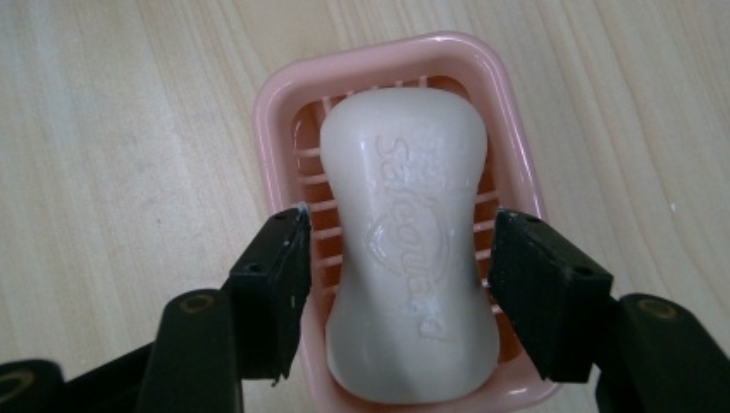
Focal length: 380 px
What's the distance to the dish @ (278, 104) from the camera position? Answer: Around 11.8 cm
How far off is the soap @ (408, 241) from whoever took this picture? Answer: Around 10.1 cm
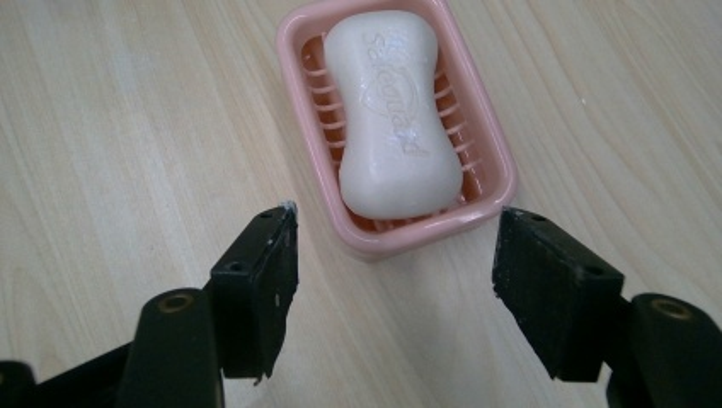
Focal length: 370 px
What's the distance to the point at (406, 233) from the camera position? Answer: Around 15.5 cm
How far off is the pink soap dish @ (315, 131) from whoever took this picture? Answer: Around 16.1 cm
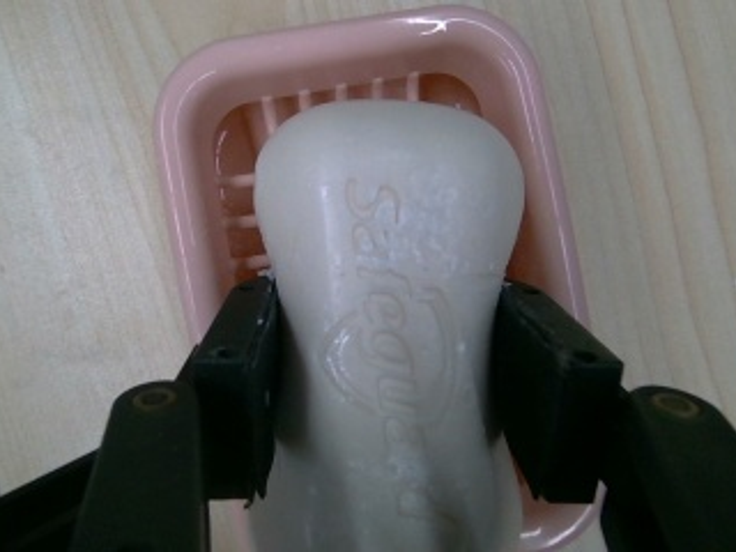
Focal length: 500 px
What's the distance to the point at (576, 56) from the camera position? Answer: Around 14.7 cm
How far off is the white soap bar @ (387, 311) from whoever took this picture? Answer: Around 7.3 cm
